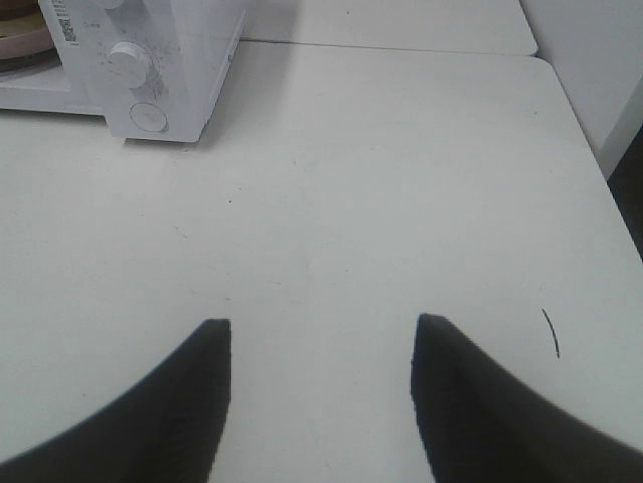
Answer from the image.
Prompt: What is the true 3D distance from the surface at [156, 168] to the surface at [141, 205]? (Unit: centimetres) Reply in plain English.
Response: The estimated distance from the surface at [141, 205] to the surface at [156, 168] is 5.3 cm.

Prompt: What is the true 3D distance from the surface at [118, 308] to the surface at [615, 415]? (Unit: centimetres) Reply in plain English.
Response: The estimated distance from the surface at [615, 415] to the surface at [118, 308] is 38.9 cm.

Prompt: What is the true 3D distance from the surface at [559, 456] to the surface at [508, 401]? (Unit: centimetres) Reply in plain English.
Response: The estimated distance from the surface at [508, 401] to the surface at [559, 456] is 1.6 cm.

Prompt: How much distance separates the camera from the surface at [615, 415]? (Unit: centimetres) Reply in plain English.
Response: The image puts the surface at [615, 415] at a depth of 36.8 cm.

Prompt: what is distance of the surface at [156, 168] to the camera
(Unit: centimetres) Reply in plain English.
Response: The surface at [156, 168] lies at roughly 52.5 cm from the camera.

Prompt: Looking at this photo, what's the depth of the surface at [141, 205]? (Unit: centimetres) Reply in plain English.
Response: The surface at [141, 205] lies at roughly 49.0 cm from the camera.

